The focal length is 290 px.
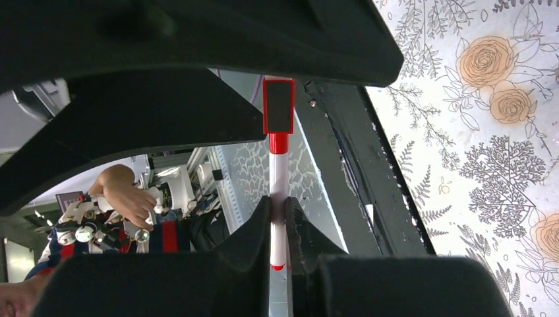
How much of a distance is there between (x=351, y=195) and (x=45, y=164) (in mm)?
327

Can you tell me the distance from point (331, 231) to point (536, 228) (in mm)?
244

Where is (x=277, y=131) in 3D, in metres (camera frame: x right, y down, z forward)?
(-0.002, -0.013, 0.124)

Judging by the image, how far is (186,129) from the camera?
0.436 feet

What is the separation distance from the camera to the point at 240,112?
151 millimetres

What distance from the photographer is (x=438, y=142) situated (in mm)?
272

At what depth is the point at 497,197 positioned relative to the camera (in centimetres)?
23.8

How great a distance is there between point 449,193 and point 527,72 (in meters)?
0.116

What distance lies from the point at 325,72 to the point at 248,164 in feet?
1.813

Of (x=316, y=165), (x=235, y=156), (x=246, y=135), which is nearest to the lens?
(x=246, y=135)

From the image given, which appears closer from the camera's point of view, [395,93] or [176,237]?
[395,93]

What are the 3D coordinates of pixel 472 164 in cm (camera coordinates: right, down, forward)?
(16.8, 0.2, 25.0)

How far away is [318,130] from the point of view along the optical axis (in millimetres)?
408

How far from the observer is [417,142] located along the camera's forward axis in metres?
0.290

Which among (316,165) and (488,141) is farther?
(316,165)

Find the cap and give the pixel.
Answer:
(279,105)

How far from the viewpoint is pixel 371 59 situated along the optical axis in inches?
3.05

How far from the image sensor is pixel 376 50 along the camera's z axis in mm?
79

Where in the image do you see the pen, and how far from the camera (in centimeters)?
[277,172], 13.4 centimeters
